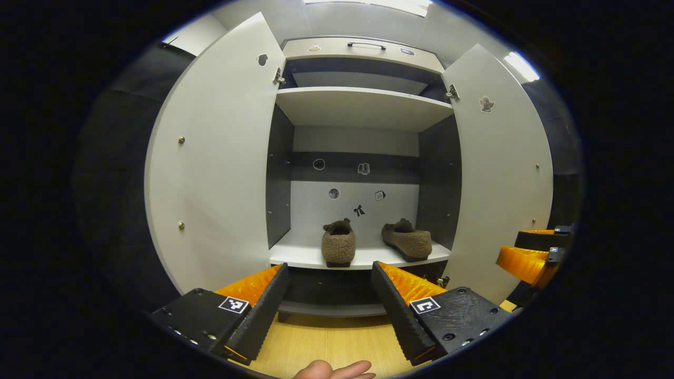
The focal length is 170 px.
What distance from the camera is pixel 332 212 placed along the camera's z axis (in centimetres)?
61.4

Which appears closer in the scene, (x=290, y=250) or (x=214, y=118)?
(x=214, y=118)

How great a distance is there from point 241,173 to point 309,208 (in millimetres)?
380

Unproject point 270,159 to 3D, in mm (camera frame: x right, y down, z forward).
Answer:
(-167, -94, 397)

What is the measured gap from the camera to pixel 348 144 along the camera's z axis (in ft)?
1.973

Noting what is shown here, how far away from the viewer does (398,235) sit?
1.267ft

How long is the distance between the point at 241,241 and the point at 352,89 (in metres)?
0.454

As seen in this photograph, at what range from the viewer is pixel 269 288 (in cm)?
9.3

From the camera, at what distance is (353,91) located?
0.352 meters

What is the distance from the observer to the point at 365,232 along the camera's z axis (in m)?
0.605

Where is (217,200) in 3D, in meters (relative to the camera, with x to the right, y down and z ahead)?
(-0.165, 0.013, 0.191)

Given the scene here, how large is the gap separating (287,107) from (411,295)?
541 mm

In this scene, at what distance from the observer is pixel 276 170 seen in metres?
0.446

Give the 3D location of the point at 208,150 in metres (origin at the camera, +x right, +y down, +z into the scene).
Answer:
(-0.163, -0.060, 0.165)

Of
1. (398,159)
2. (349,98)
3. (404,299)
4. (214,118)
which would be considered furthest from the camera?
(398,159)

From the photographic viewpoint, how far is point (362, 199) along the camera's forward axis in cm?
61.2

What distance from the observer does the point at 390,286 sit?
0.097 m

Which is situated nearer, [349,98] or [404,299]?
[404,299]

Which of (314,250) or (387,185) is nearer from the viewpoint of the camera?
(314,250)

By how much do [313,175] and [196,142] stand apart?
0.474 meters

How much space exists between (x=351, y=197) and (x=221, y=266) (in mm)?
495

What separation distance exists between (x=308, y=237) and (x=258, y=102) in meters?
0.462

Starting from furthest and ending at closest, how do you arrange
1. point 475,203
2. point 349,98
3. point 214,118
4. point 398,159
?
point 398,159
point 349,98
point 475,203
point 214,118
